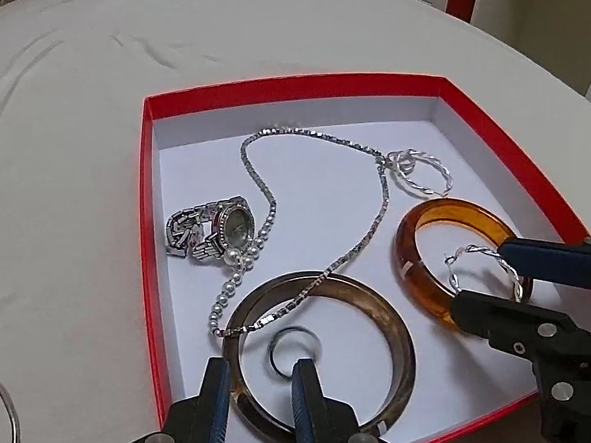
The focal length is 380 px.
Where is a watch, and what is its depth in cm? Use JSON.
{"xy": [226, 230], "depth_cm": 16.9}
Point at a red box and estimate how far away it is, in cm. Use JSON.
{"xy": [152, 246], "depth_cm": 15.2}
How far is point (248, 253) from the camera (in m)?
0.173
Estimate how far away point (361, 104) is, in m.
0.226
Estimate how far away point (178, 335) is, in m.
0.150
